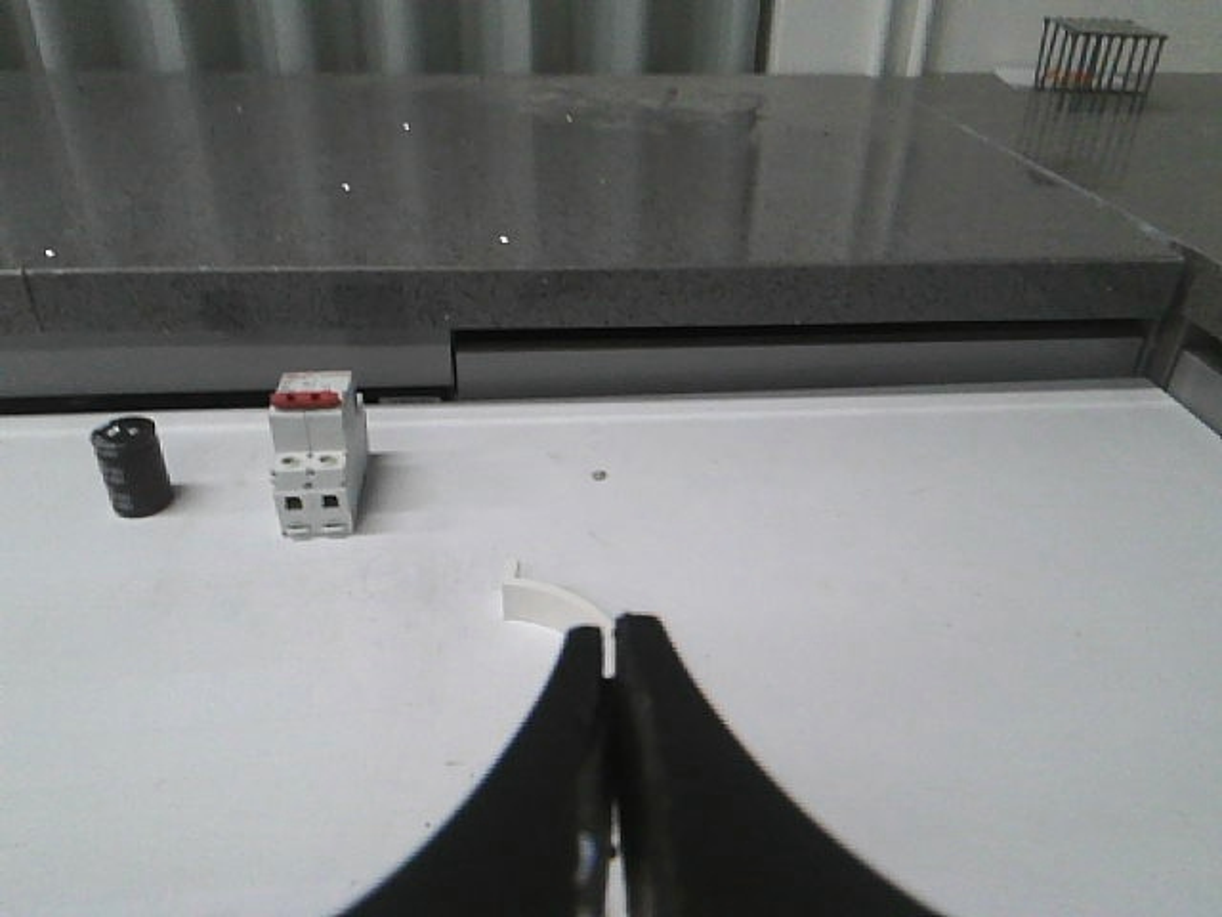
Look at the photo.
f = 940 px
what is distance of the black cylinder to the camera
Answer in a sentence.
It's 47.2 centimeters away.
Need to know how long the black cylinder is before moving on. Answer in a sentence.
I'd put the black cylinder at 5.1 centimeters.
